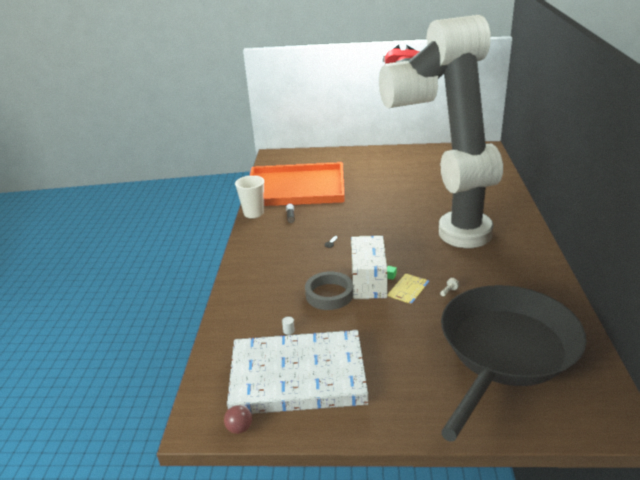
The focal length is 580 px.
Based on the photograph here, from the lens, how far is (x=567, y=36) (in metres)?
1.21

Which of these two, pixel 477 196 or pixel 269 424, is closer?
pixel 269 424

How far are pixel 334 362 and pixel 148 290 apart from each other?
1.81 metres

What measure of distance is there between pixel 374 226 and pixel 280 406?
1.951 feet

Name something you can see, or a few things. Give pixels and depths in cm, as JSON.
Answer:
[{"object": "book", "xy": [297, 372], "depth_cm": 97.7}, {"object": "cup", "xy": [251, 195], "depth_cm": 143.6}]

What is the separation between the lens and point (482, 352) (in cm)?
102.1

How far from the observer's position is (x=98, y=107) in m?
3.34

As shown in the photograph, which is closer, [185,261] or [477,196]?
[477,196]

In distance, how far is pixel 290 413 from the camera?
36.79 inches

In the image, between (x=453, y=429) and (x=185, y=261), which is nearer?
(x=453, y=429)

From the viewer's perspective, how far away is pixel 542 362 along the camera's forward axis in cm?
99.2

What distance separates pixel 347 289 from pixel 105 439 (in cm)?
121.4

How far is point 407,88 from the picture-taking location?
121.0 centimetres

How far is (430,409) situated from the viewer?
3.036 ft

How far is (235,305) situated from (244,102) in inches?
95.13

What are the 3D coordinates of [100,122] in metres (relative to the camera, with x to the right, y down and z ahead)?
(-1.272, -0.681, 3.385)

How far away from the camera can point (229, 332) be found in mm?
1110

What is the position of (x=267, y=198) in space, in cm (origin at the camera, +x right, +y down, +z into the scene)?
(-13.6, -10.8, 151.8)
